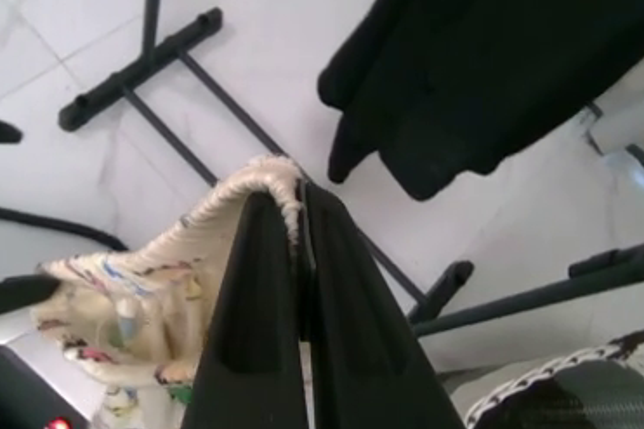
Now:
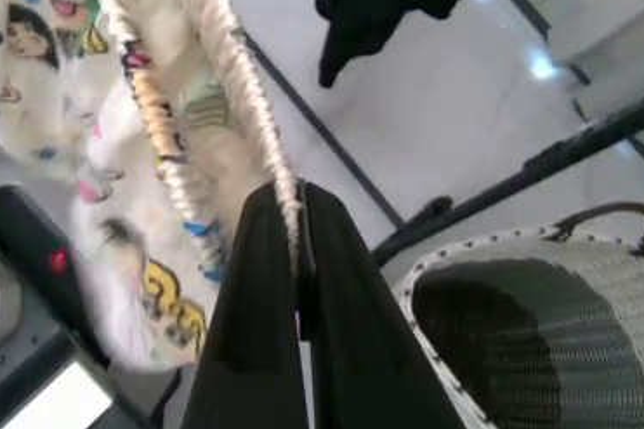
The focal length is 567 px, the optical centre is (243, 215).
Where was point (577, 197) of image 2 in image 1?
[601, 237]
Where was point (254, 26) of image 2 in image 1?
[241, 96]
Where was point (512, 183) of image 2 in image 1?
[560, 290]
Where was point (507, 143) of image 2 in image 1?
[523, 190]
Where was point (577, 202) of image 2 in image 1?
[601, 246]
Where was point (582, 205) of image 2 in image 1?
[607, 248]
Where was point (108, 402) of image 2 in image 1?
out of view
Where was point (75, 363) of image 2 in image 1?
out of view
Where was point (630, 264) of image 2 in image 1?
out of view
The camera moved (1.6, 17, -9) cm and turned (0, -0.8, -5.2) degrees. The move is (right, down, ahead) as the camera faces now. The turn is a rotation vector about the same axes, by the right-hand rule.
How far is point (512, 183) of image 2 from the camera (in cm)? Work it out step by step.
Same point in image 1: (560, 290)
Lens distortion: small
Without the rotation = (560, 290) rotated by (0, 0.8, 5.2) degrees = (562, 320)
Parallax in y = 320 - 183 = 137 px
Pixels from centre = 320 - 215 = 105 px
Depth = (focal length * move down - pixels from centre * move ahead) / parallax = (567 * 17 - 105 * (-9)) / 137 = (9639 - (-945)) / 137 = 10584 / 137 = 77.3 cm
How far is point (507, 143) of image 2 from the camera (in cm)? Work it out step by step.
Same point in image 1: (523, 190)
Lens distortion: small
Without the rotation = (523, 190) rotated by (0, 0.8, 5.2) degrees = (534, 216)
Parallax in y = 216 - 143 = 73 px
Pixels from centre = 216 - 215 = 1 px
Depth = (focal length * move down - pixels from centre * move ahead) / parallax = (567 * 17 - 1 * (-9)) / 73 = (9639 - (-9)) / 73 = 9648 / 73 = 132.2 cm
